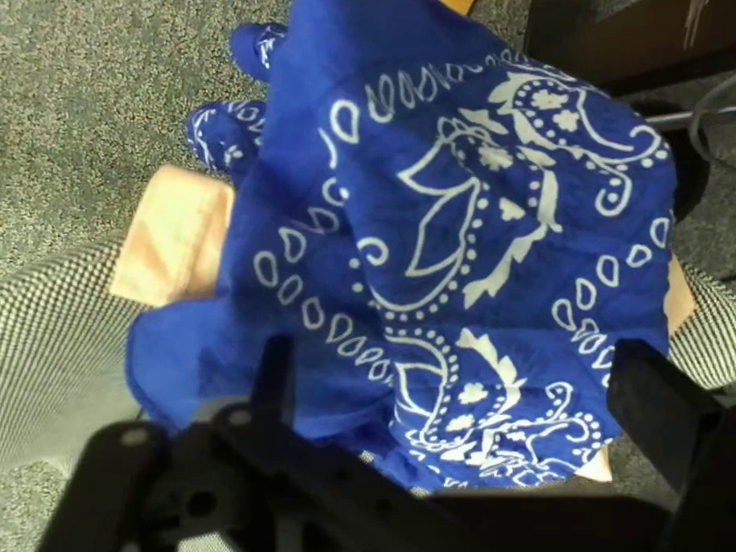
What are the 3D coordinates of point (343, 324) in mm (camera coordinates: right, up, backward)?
(-7, -13, -157)

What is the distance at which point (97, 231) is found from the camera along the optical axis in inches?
39.18

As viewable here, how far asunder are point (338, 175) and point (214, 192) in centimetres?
3.9

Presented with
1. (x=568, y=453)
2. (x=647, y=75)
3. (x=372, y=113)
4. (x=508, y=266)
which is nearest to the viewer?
(x=372, y=113)

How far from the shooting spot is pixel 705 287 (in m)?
0.232

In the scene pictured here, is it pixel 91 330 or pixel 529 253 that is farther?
pixel 91 330

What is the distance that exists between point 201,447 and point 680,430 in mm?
101

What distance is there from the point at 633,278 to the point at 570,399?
0.135 feet

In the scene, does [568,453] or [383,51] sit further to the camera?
[568,453]

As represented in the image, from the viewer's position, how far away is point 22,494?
1066mm

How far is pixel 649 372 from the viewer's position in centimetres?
14.3

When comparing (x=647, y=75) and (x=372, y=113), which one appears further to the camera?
(x=647, y=75)

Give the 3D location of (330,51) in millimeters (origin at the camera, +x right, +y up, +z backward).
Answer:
(-9, 54, -141)

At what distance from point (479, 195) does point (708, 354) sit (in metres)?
0.153

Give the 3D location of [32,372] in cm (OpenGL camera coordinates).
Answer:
(-12.5, -3.6, -21.5)

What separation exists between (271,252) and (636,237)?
104 mm

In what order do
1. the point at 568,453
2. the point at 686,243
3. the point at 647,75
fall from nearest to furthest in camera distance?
the point at 568,453 < the point at 647,75 < the point at 686,243

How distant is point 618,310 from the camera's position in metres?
0.173

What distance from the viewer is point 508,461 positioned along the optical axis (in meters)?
0.189

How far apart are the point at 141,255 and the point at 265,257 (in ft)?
0.142

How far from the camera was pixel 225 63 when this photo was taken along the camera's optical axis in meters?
0.966

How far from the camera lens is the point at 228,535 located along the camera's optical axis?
0.113 m

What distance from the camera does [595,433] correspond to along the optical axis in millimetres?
193
